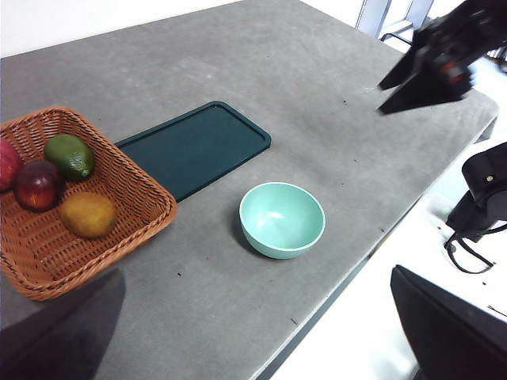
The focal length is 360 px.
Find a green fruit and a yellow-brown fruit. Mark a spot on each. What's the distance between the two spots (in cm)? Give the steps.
Green fruit: at (70, 155), depth ≈ 50.0 cm
Yellow-brown fruit: at (88, 214), depth ≈ 44.5 cm
Offset in the image plane ≈ 9.4 cm
Depth offset = 50.0 − 44.5 = 5.5 cm
Straight-line distance = √(offset in the image plane² + depth offset²) = √(9.4² + 5.5²) = 10.9 cm
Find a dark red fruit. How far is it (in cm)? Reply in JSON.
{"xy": [39, 184], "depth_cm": 45.9}
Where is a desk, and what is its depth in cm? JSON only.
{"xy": [333, 142], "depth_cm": 70.5}
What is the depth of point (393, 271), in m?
0.121
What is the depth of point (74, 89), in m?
0.699
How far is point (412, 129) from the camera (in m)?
0.776
